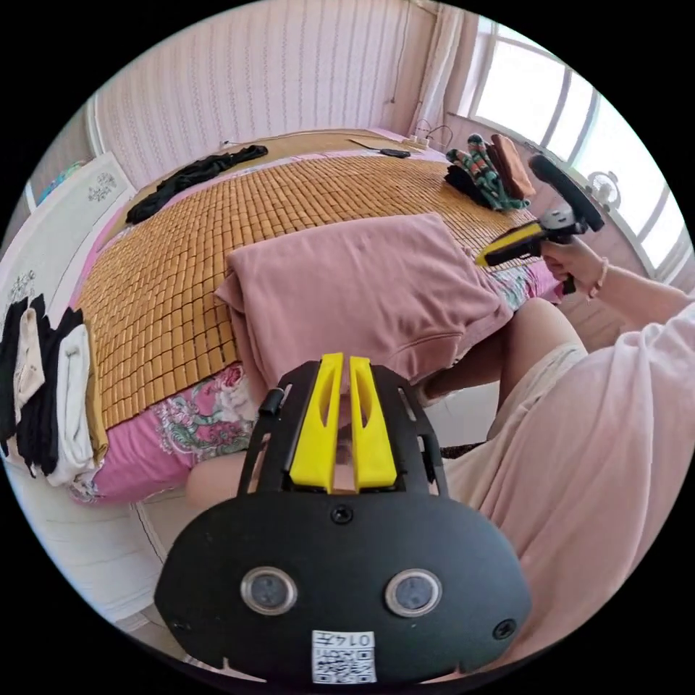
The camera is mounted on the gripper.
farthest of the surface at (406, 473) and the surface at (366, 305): surface at (366, 305)
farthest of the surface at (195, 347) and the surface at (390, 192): surface at (390, 192)
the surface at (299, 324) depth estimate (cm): 23.3
